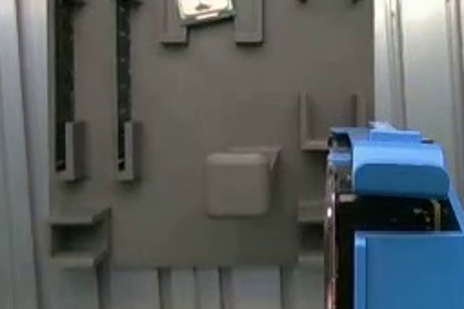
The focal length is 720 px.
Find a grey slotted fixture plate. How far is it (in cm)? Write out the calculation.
Location: (190, 128)
Edges: (50, 97), (372, 97)
Span in the image = 372 - 50 = 322 px
Actual span: about 19.8 cm
Distance from the camera = focal length * actual span / span in the image = 720 * 19.8 / 322 = 44.3 cm
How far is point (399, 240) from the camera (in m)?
0.12
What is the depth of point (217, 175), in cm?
32.2
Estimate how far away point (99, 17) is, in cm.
45.0
